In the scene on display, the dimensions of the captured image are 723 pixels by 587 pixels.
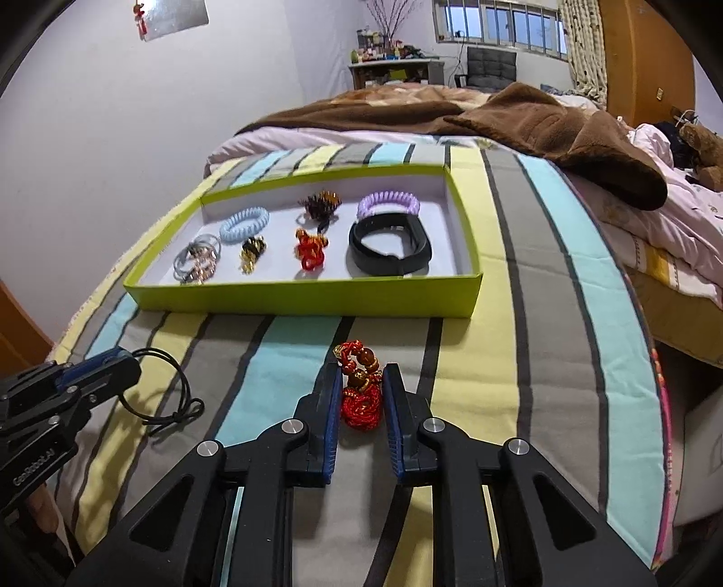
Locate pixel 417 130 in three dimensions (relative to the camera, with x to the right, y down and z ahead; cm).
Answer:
(14.1, -42.0, 57.3)

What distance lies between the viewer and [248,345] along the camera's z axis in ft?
0.533

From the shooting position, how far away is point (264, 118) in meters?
0.681

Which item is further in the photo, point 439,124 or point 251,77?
point 251,77

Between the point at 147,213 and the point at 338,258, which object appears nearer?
the point at 338,258

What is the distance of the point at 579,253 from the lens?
17.1 centimetres

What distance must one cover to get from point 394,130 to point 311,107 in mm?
312

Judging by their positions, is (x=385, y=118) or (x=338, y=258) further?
(x=385, y=118)

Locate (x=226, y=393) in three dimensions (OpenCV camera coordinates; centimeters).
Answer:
(-7.7, 5.2, 14.2)

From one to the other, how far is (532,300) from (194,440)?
0.221m

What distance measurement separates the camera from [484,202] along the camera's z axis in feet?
0.779

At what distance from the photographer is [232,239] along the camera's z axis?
23.8 cm

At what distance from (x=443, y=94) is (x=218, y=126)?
3.738 ft

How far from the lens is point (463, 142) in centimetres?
45.6

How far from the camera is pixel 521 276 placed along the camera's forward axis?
16.9 centimetres

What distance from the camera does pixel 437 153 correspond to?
12.96 inches

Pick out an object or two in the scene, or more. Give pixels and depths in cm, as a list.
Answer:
- red knotted charm [359,389]: 12.1 cm

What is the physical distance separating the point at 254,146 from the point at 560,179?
687 millimetres
